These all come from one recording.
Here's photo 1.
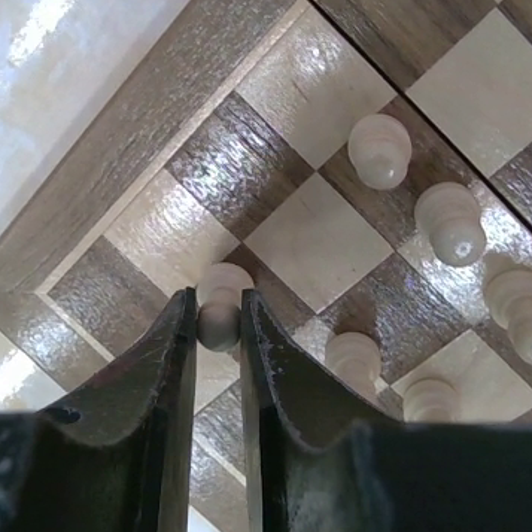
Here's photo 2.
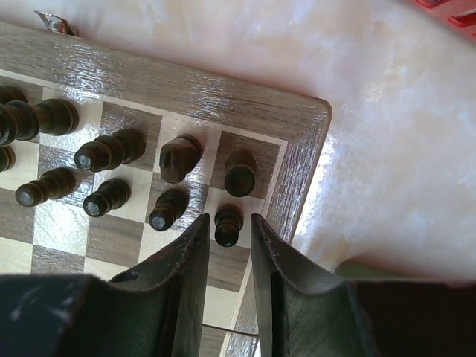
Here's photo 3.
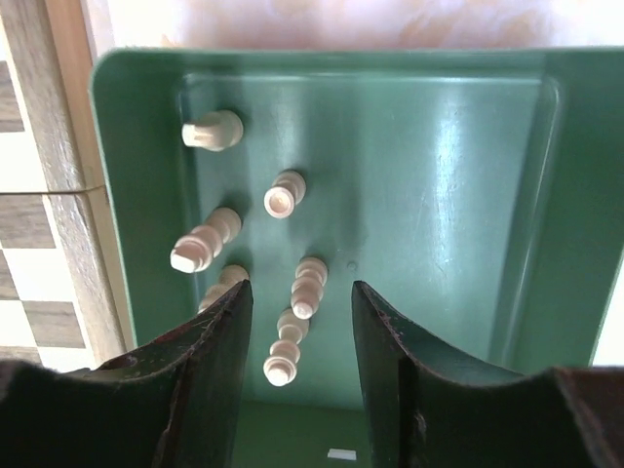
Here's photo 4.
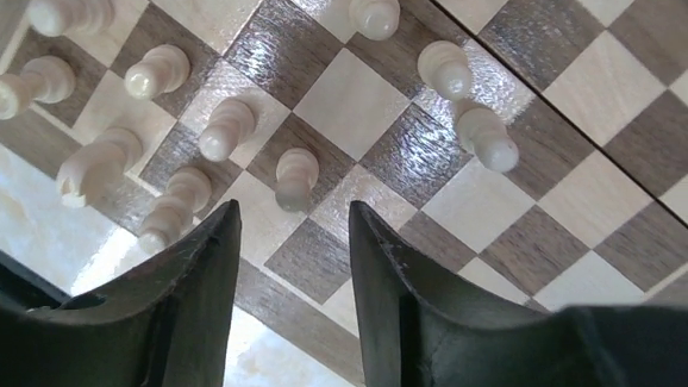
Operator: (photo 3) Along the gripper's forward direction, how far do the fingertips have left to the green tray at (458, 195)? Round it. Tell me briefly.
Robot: Around 5 cm to go.
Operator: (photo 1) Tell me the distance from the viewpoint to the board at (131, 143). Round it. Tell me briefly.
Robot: Around 16 cm.
